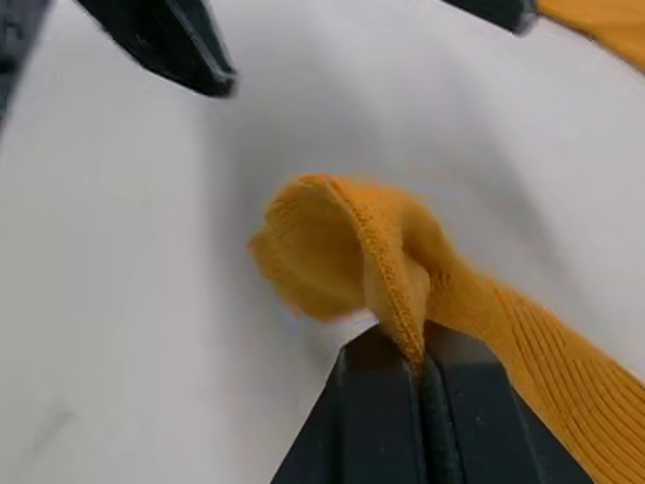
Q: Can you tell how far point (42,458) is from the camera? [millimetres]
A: About 152 mm.
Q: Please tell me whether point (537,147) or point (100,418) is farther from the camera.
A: Point (537,147).
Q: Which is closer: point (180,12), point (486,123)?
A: Point (180,12).
